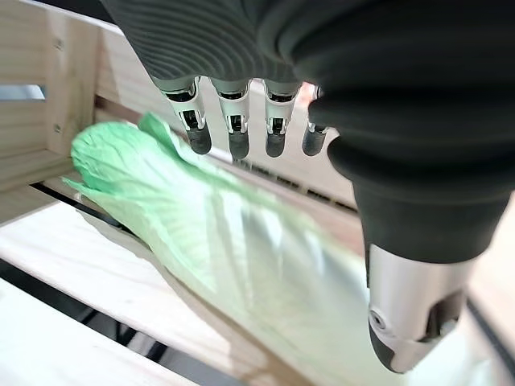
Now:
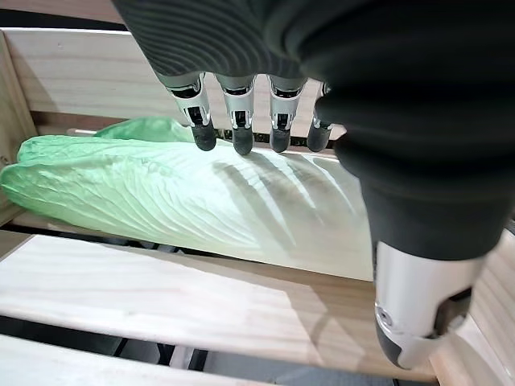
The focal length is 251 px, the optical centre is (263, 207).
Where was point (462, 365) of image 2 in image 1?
out of view
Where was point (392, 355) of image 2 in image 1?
on the gripper
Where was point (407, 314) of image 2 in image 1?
on the gripper
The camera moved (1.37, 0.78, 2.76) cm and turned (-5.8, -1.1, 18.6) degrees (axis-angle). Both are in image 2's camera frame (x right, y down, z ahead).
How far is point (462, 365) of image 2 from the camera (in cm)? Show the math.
In image 1: out of view, so can't triangulate
Estimated depth ≈ 12.2 cm
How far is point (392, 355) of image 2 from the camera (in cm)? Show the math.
In image 1: it moves with the camera, so can't triangulate
Estimated depth ≈ 8.4 cm
